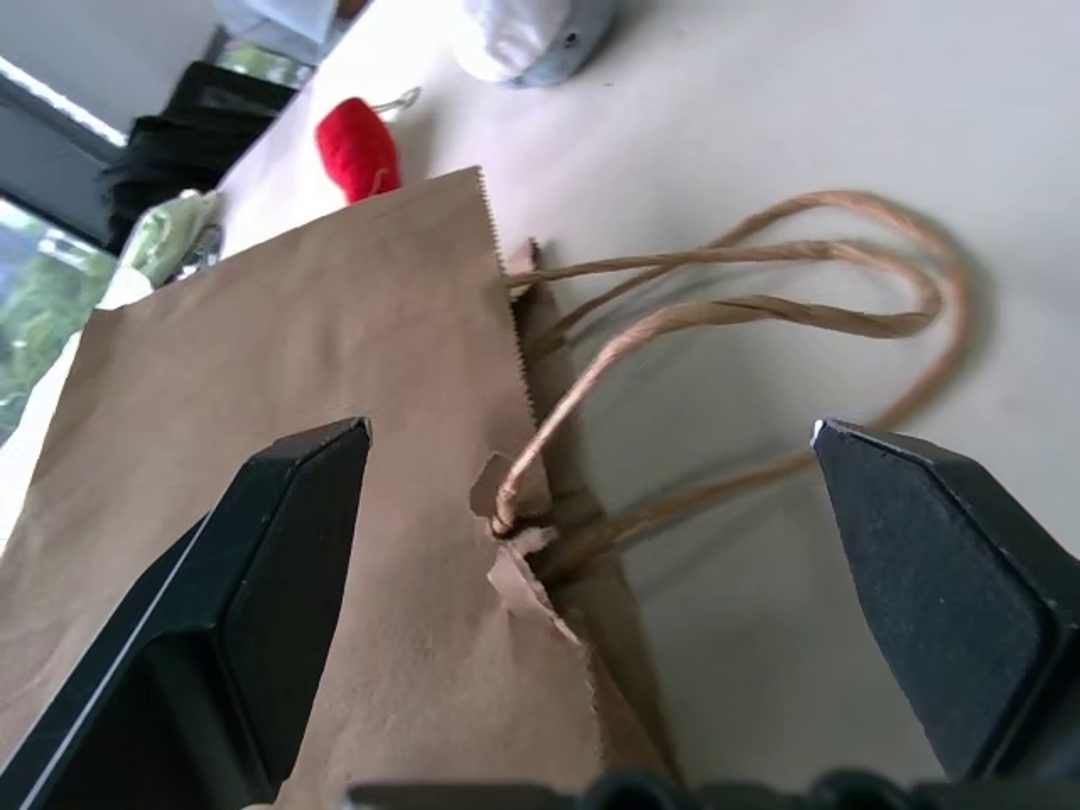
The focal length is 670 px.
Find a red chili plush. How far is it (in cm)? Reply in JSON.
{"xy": [358, 151], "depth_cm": 34.3}
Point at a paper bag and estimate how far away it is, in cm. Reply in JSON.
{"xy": [368, 313], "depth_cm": 17.7}
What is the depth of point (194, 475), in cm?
17.2
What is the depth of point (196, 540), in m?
0.068
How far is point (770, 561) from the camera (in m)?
0.121
